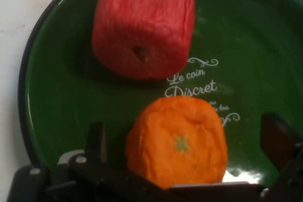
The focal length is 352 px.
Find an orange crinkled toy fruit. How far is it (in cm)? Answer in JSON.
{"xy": [177, 141], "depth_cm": 18.8}
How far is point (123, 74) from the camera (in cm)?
24.7
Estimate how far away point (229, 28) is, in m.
0.280
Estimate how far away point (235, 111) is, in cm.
25.0
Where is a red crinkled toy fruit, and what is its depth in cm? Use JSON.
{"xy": [142, 18], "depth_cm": 20.6}
